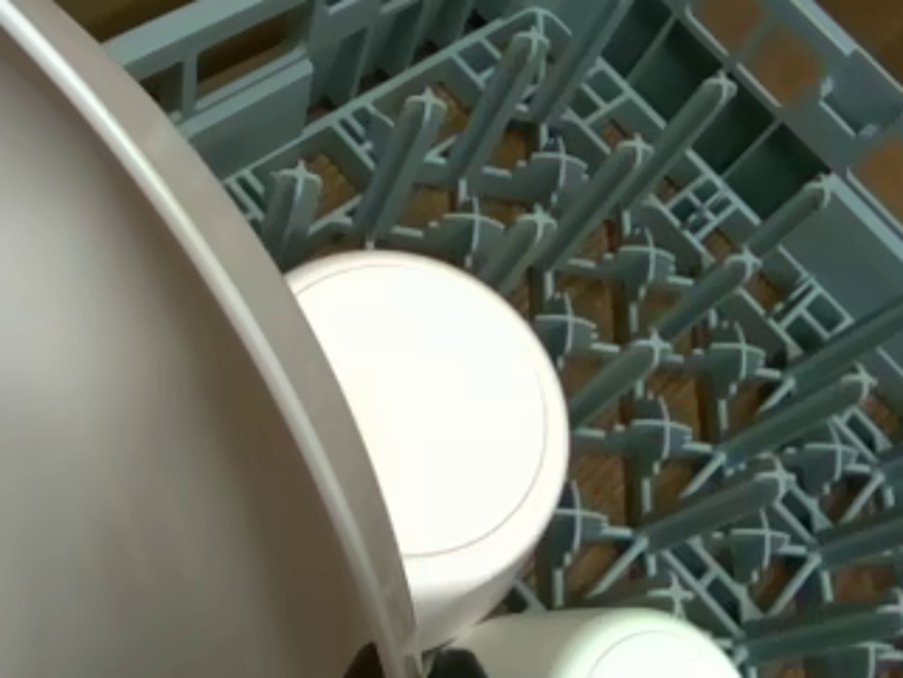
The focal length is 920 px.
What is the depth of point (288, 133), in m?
0.346
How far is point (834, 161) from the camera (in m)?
0.372
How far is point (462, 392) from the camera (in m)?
0.248
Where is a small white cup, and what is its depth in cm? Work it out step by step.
Pixel: (437, 355)
Edges: (395, 253), (513, 578)
Apparent size = √((513 − 395)² + (578 − 253)²) = 346 px
Real size ≈ 9.5 cm
Distance = focal length × real size ÷ apparent size = 920 × 9.5 ÷ 346 = 25.3 cm
